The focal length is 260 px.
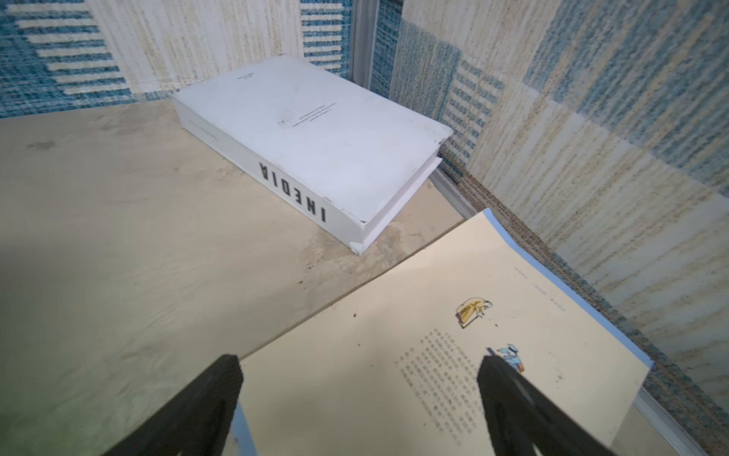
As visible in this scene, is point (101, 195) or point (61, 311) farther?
point (101, 195)

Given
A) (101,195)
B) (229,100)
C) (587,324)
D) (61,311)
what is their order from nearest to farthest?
(61,311) < (587,324) < (101,195) < (229,100)

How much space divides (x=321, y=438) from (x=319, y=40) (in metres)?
0.497

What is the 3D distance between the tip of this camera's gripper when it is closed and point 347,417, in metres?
0.078

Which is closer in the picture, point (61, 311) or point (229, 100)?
point (61, 311)

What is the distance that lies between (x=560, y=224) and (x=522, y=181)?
0.052 m

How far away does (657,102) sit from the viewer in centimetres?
17.2

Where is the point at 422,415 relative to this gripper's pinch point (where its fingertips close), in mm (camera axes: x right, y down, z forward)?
(37, 56, 59)

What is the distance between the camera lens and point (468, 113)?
30.4 cm

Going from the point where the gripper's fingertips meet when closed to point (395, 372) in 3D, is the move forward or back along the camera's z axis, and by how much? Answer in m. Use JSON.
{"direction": "forward", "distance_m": 0.072}

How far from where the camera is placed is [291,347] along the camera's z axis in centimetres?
16.9

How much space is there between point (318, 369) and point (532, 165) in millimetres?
256

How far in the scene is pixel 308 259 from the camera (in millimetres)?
219

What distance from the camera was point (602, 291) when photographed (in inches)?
8.30

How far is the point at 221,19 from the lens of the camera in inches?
14.00

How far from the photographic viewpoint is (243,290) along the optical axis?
0.196m

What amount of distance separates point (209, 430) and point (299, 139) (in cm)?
22.8

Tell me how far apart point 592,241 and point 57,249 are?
0.434 m

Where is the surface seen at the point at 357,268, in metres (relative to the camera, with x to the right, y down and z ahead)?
(-0.002, 0.033, 0.218)

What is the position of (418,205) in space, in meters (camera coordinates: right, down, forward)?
(0.062, -0.021, 0.273)

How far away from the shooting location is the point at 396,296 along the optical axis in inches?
7.88

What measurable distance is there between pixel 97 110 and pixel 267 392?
39.4 cm

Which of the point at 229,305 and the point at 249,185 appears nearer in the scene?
the point at 229,305

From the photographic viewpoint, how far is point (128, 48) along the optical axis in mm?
333

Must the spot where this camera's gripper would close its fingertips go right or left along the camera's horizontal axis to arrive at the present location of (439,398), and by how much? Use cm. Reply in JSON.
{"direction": "right", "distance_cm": 4.9}

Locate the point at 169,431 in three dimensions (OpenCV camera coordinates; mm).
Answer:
(-47, 47, 62)

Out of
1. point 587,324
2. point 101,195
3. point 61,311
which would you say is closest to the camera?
point 61,311
